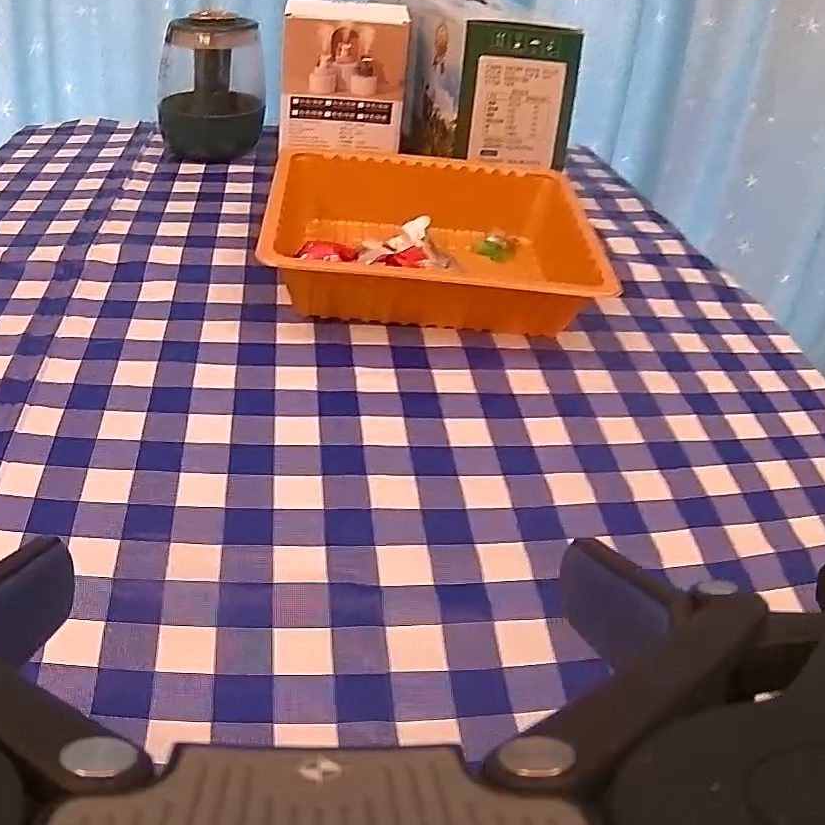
Q: For the orange plastic tray located at [324, 196], the stationary target, which direction must the green carton located at [490, 92] be moved horizontally in the image?
A: left
Q: Given a maximum jaw aperture of 14 centimetres, is the orange plastic tray located at [324, 196] narrow enough to be grasped between the jaws?
A: no
